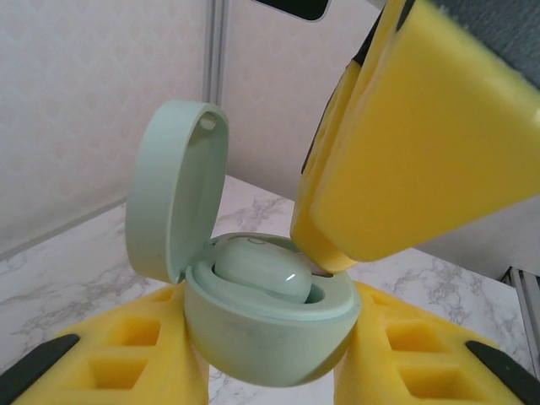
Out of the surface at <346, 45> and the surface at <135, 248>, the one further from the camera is the surface at <346, 45>.
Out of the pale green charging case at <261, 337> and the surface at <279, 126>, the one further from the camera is the surface at <279, 126>.
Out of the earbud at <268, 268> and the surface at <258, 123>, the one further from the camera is the surface at <258, 123>.
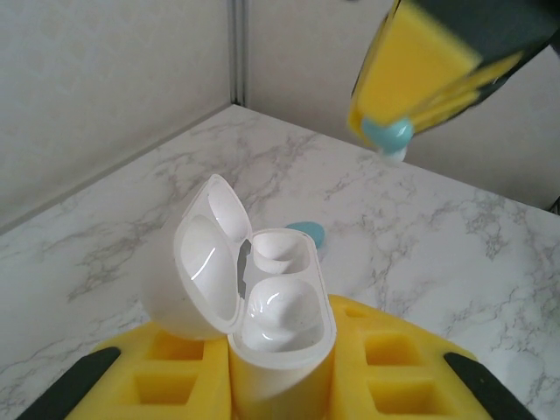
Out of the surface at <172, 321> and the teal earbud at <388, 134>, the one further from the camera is the teal earbud at <388, 134>.
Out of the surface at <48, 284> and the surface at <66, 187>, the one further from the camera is the surface at <66, 187>.
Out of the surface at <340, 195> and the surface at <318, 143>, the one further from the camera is the surface at <318, 143>.
